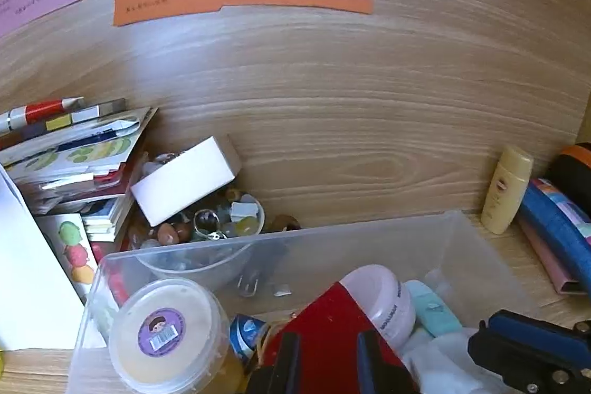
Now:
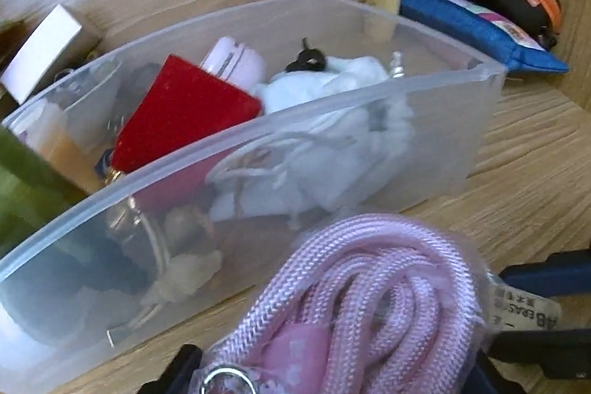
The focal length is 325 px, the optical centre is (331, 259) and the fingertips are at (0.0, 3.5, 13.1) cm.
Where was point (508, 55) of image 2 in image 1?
out of view
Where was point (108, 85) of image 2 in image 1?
[247, 249]
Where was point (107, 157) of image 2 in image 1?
[242, 330]
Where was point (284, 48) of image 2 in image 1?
[418, 262]
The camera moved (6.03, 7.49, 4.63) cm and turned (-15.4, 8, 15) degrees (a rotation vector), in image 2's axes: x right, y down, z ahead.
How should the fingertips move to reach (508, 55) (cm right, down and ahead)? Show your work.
Match in image 1: out of view, so can't triangulate
Depth ~ 19.8 cm
Right of the camera ~ 14.5 cm
Down from the camera ~ -16.7 cm
Offset = (right, down, depth) - fingertips = (14.5, -16.7, 19.8) - (0.0, 3.5, 13.1) = (14.5, -20.2, 6.7) cm
Between the fingers? no
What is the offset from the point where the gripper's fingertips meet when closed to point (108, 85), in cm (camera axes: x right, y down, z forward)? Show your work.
Match in image 1: (247, 249)
Lens distortion: too large to triangulate
Depth ~ 14.9 cm
Right of the camera ~ -14.3 cm
Down from the camera ~ -11.2 cm
Offset = (right, down, depth) - fingertips = (-14.3, -11.2, 14.9) - (0.0, 3.5, 13.1) = (-14.3, -14.7, 1.8) cm
Between the fingers? no
